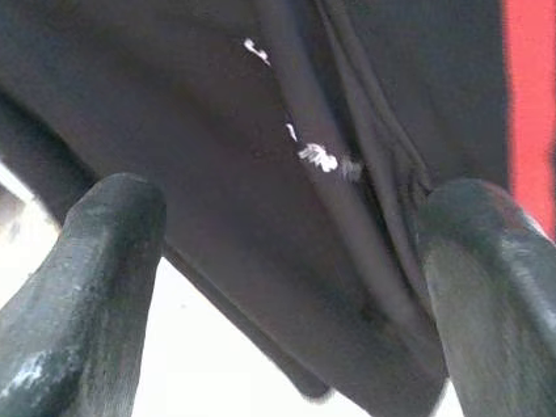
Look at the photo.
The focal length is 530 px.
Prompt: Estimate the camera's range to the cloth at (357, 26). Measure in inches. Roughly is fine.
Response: 6 in

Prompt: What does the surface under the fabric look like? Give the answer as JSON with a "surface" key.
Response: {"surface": "a bright white surface"}

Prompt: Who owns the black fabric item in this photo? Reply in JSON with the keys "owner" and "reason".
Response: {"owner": null, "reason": "The photo can't show who owns the fabric."}

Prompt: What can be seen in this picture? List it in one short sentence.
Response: There is a dark cloth with white marks and a red strip at its right, a white surface, and two dark gripper fingers.

